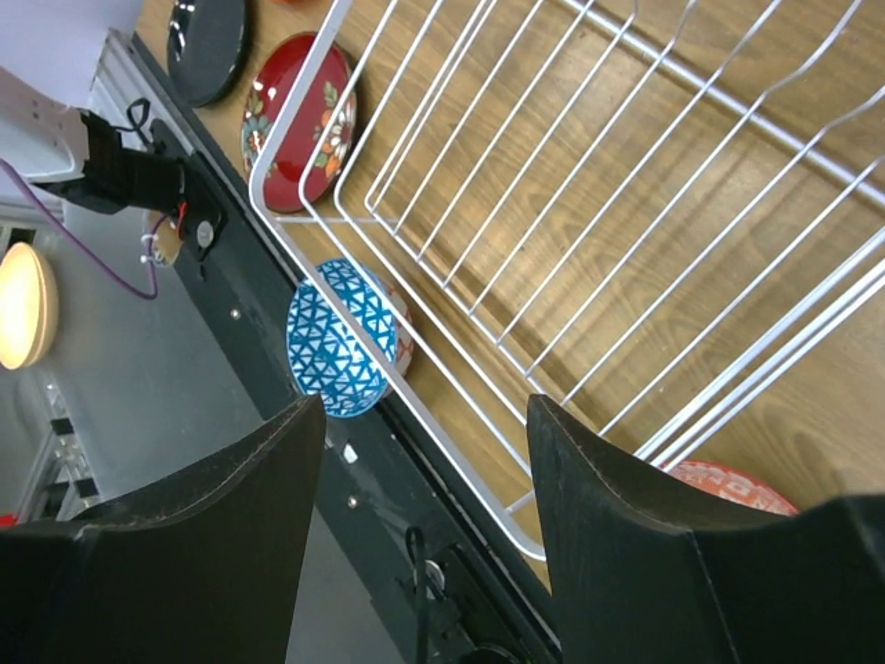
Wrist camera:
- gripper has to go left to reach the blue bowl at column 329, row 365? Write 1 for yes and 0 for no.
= 1
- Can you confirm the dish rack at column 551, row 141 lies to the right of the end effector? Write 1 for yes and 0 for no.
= 1
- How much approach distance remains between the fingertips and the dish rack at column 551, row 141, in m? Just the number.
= 0.251
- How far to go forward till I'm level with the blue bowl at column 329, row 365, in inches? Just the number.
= 7.2
